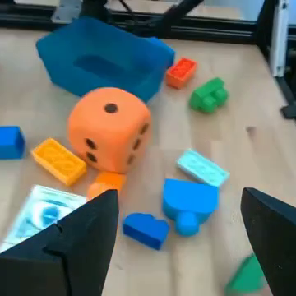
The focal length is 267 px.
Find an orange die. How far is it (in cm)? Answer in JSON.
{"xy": [108, 130], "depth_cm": 29.4}
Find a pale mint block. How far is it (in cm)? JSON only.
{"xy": [201, 168], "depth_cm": 35.8}
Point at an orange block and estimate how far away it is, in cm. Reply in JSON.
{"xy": [59, 159], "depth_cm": 33.4}
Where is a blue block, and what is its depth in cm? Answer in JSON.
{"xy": [188, 201], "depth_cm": 30.3}
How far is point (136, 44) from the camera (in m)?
0.449
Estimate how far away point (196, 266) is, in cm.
29.0
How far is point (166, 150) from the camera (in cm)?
38.6
